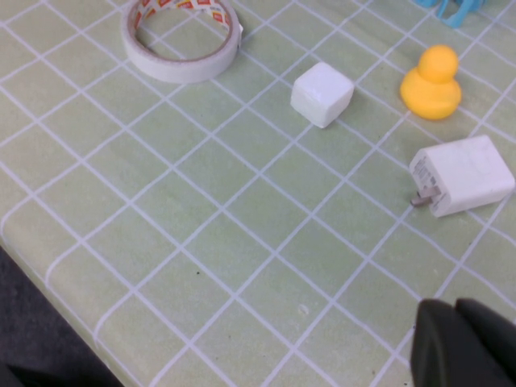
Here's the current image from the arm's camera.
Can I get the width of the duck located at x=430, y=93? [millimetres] 45 mm.
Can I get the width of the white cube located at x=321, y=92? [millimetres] 44 mm.
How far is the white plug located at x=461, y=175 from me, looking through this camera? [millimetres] 341 mm.
